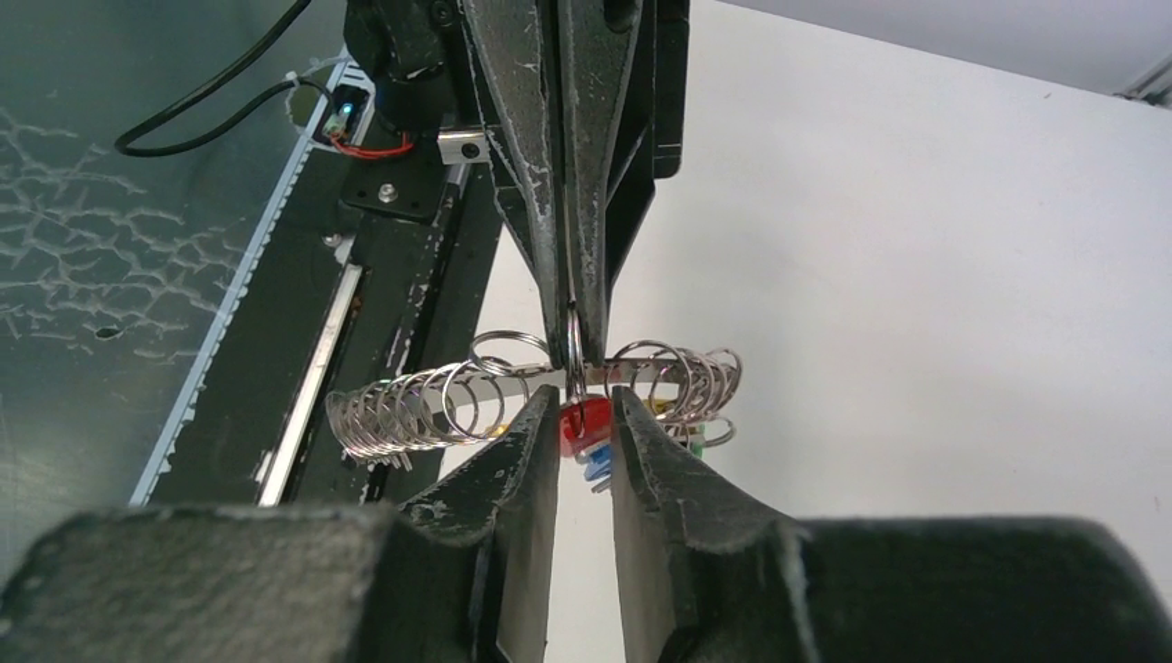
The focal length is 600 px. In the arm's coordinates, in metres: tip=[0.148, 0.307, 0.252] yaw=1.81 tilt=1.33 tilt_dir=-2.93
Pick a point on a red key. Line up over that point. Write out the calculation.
Red key: pixel (583, 417)
Going straight down, the gripper lands at: (583, 401)
Error right in the image: about 0.000 m
Error up in the image: about -0.004 m
Image right, in the arm's axes = (cos(yaw), sin(yaw)) = (cos(1.81), sin(1.81)) = (-0.237, 0.972)
Image up, in the arm's axes = (-sin(yaw), cos(yaw)) = (-0.972, -0.237)
Move = error right * image right + error up * image up = 0.000 * (-0.237, 0.972) + (-0.004) * (-0.972, -0.237) = (0.004, 0.001) m
Goal = tip + move = (0.148, 0.307) + (0.004, 0.001) = (0.152, 0.308) m
Length of the move = sqrt(0.004^2 + 0.001^2) = 0.004 m
Lined up already (within 0.02 m)? 0.004 < 0.02, so yes
